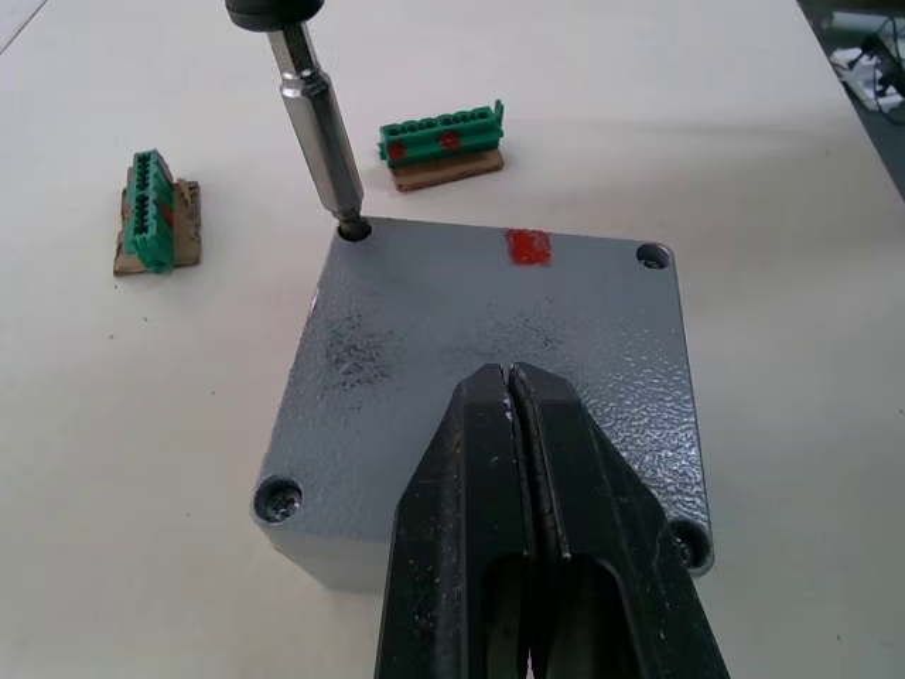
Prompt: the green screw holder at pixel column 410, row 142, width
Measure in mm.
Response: Just about 14 millimetres.

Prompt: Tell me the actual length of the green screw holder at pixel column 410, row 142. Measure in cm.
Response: Roughly 4.4 centimetres.

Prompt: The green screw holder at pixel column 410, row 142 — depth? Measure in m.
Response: The depth is 0.192 metres.

